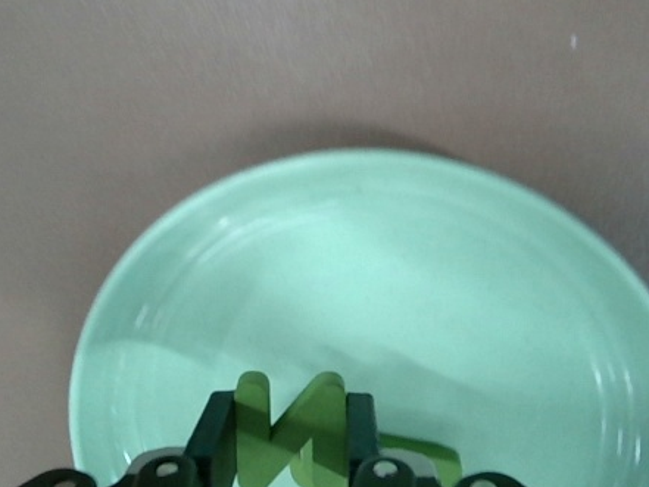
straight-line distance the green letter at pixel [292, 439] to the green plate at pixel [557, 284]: 94 mm
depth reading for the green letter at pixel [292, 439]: 154 mm
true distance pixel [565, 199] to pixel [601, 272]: 28 mm
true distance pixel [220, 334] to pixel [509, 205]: 107 mm
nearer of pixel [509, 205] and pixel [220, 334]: pixel [509, 205]
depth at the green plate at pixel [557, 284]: 178 mm
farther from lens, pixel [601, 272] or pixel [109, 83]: pixel [109, 83]
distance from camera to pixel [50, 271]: 212 mm
